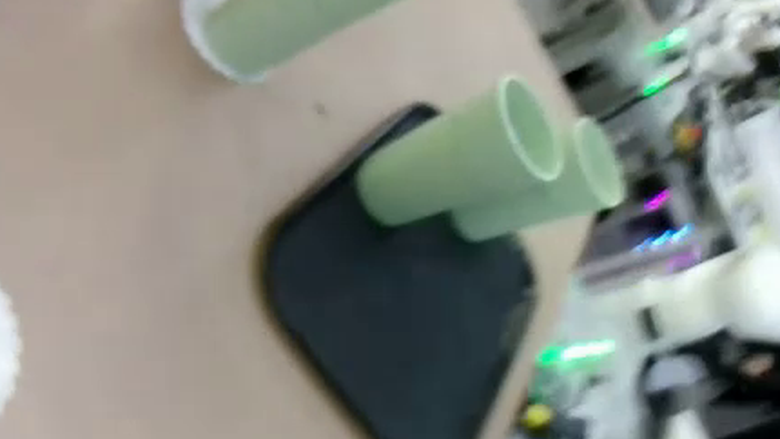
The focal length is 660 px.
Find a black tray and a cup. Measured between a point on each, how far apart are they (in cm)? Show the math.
Black tray: at (409, 316), depth ≈ 57.3 cm
Cup: at (494, 146), depth ≈ 47.4 cm
Difference in the image plane ≈ 14.6 cm
Depth difference = 57.3 - 47.4 = 9.9 cm
Straight-line distance = √(difference in the image plane² + depth difference²) = √(14.6² + 9.9²) = 17.6 cm
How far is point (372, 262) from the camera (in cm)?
55.6
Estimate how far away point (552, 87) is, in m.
1.004
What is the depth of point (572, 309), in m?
1.064
